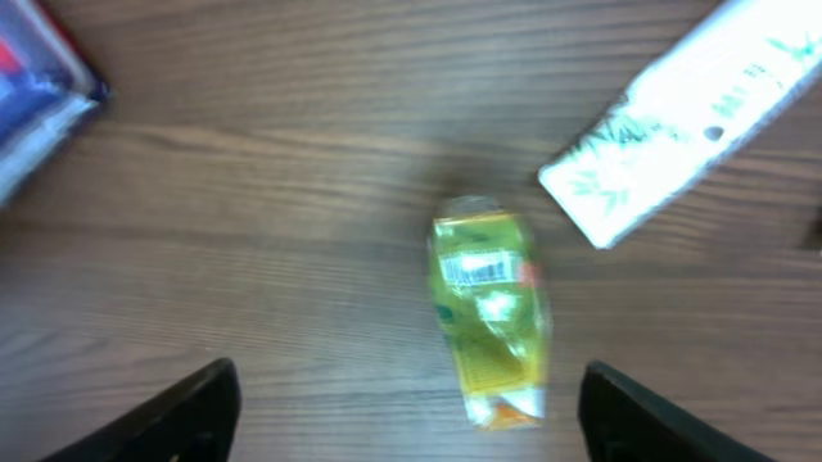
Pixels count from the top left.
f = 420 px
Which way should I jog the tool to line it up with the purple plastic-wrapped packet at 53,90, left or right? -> left
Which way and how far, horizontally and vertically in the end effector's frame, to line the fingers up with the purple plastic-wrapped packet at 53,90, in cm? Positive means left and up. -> [20.7, 4.5]
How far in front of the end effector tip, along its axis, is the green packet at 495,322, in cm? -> 11.2
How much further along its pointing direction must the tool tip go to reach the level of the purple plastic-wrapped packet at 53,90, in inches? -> 7.0
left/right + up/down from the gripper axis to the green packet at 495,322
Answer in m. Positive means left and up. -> [-0.047, -0.068]
